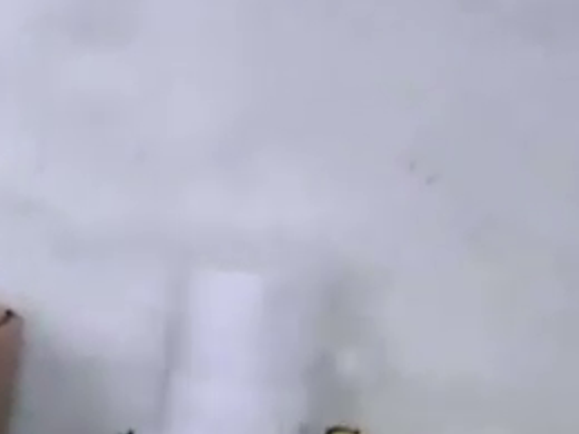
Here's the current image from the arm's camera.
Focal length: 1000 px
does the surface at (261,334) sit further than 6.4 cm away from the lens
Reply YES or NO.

YES

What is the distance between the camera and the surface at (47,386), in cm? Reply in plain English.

The estimated depth of the surface at (47,386) from the camera is 14.8 cm.

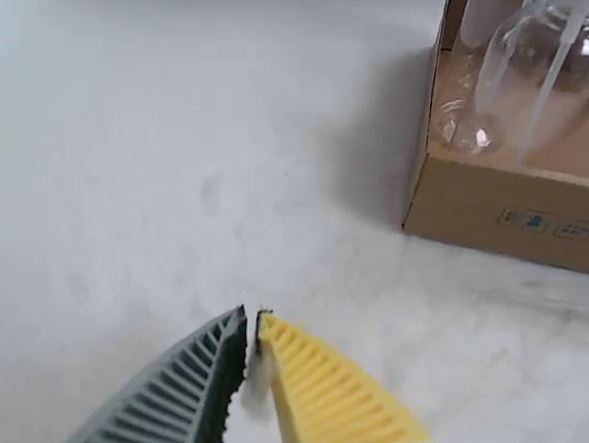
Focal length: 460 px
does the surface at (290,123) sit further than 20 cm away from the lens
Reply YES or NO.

YES

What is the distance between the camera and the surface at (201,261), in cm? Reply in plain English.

The estimated depth of the surface at (201,261) from the camera is 21.4 cm.

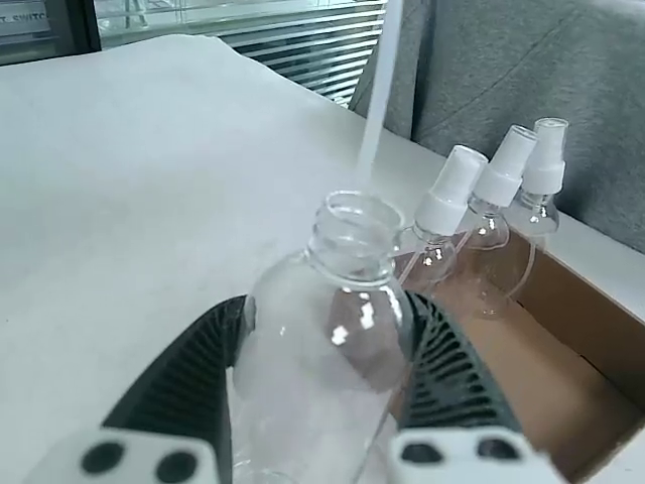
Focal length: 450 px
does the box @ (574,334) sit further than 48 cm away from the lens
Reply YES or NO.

NO

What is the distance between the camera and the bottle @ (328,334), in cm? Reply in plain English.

The estimated depth of the bottle @ (328,334) from the camera is 11.3 cm.

